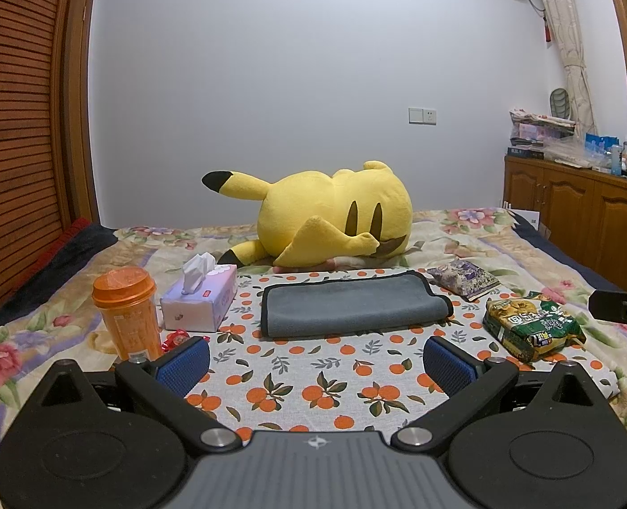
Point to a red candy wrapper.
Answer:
(177, 340)

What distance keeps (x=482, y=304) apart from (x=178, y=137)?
1.743 metres

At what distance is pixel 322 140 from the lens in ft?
5.791

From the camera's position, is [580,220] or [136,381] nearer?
[136,381]

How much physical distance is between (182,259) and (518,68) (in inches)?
88.10

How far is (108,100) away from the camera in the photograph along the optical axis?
61.80 inches

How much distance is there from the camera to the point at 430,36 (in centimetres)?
157.9

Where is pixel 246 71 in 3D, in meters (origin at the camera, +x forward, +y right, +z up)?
(1.606, -0.373, 1.006)

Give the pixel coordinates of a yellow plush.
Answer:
(329, 217)

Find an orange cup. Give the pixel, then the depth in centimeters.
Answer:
(130,310), 33.3 centimeters

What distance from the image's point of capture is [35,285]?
0.559 meters

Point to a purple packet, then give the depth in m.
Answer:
[465,277], 0.596 m

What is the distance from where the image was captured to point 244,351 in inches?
17.51

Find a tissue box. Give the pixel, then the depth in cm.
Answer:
(202, 299), 47.8 cm

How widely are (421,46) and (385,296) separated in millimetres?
1728

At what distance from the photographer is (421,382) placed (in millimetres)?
370

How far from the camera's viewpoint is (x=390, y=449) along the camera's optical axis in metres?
0.057

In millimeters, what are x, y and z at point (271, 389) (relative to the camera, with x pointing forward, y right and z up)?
(371, -50, -160)

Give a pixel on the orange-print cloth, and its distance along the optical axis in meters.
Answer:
(316, 382), 0.382 meters

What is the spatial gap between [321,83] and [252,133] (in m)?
0.470

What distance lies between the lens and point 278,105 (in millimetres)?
1684

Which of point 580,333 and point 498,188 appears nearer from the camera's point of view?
point 580,333

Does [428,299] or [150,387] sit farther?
[428,299]
